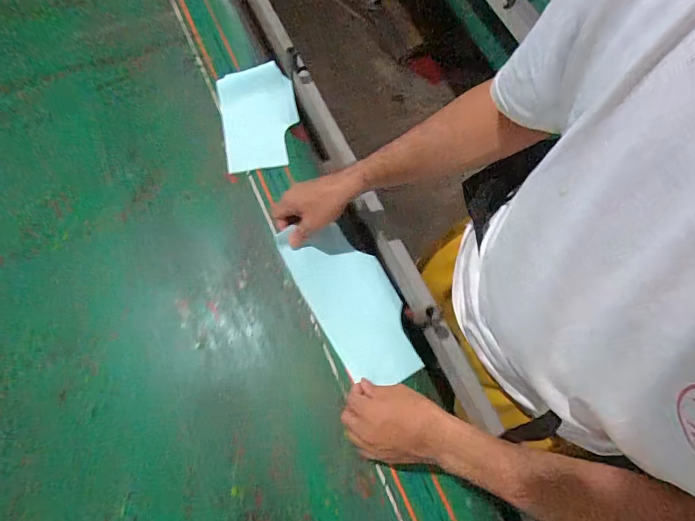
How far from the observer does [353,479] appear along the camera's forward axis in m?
0.52

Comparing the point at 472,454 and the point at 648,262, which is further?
the point at 472,454

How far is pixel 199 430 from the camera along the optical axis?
0.54m

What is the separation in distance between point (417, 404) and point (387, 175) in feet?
0.94

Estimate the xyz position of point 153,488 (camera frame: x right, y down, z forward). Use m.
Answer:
(-0.255, 0.300, 0.504)

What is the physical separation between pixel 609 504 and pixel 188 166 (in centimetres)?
69.5

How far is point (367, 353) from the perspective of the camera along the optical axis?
22.68 inches

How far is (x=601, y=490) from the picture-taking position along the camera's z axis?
360 millimetres

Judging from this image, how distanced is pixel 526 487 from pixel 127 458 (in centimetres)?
49.7

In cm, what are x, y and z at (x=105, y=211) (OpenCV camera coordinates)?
(-38.9, -7.8, 61.6)

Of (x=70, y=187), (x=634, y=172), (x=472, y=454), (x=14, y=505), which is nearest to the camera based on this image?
(x=634, y=172)

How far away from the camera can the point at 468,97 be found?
1.478ft

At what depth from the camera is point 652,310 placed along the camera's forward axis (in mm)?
236

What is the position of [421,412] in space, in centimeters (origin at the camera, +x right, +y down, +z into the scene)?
(8.5, 17.6, 44.2)

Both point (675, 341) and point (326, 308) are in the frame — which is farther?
point (326, 308)

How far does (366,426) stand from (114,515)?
342mm

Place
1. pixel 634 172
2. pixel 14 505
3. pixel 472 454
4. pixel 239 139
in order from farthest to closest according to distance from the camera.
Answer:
pixel 239 139 > pixel 14 505 > pixel 472 454 > pixel 634 172

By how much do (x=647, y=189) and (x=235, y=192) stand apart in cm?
57.1

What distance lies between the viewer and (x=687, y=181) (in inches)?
7.63

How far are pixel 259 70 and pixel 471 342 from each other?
1.968 feet

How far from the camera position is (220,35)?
87.2cm

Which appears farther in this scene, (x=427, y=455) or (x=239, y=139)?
(x=239, y=139)

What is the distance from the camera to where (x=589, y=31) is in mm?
229
